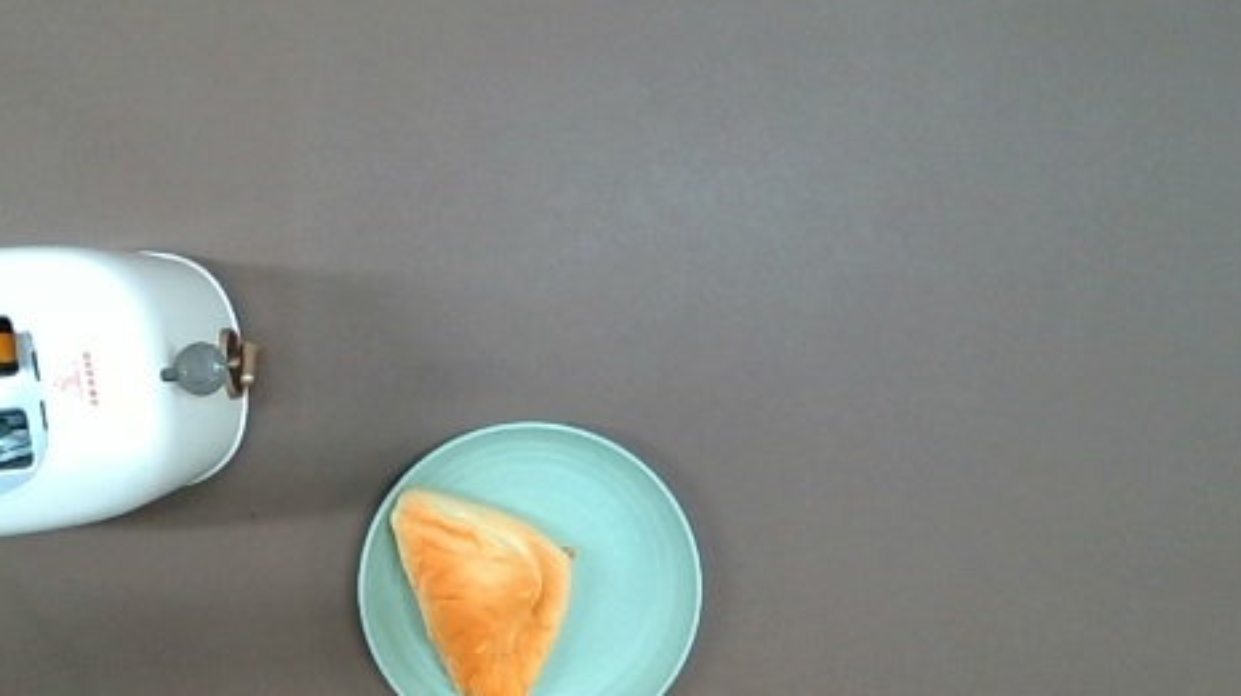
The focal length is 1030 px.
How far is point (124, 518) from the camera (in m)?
0.622
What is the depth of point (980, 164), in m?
0.581
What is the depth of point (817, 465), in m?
0.605
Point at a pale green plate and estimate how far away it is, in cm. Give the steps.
Position in the image: (585, 492)
Opposite edges: (358, 588), (700, 588)
Size in pixels = 700 - 358 = 342 px
Physical size: about 20.0 cm
Distance = focal length * physical size / size in pixels = 1030 * 20.0 / 342 = 60.2 cm
